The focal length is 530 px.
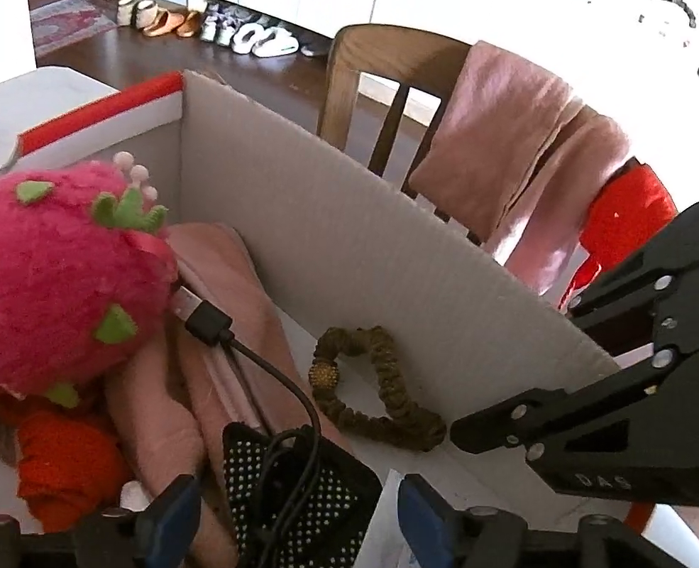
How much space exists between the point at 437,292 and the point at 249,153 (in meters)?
0.111

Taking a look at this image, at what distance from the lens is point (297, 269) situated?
27.2 centimetres

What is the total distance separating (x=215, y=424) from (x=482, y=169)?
17.86 inches

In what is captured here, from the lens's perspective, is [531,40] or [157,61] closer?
[531,40]

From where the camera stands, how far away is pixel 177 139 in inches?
10.98

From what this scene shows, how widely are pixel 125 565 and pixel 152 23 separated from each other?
3.004 meters

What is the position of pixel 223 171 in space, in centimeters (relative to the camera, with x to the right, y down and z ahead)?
(-6.4, -6.0, 26.9)

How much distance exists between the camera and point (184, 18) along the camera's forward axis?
2530mm

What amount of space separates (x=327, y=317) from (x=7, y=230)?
16.3cm

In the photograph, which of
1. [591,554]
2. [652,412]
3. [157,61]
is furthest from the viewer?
[157,61]

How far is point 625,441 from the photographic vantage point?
0.148 metres

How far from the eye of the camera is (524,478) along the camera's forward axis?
0.234 metres

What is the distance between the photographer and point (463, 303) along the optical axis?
0.218m

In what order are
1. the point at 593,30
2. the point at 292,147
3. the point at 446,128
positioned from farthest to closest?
the point at 593,30, the point at 446,128, the point at 292,147

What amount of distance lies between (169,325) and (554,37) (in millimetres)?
1864

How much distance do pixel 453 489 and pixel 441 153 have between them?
16.38 inches

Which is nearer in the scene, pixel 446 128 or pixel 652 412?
pixel 652 412

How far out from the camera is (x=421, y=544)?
10.7 centimetres

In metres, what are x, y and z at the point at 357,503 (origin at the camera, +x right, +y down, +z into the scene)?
(0.004, 0.084, 0.194)

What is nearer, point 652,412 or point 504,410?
point 652,412

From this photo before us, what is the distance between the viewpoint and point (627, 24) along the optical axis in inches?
57.15

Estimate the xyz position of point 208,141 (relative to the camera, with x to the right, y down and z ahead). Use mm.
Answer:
(-72, -76, 266)

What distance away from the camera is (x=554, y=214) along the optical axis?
538 mm
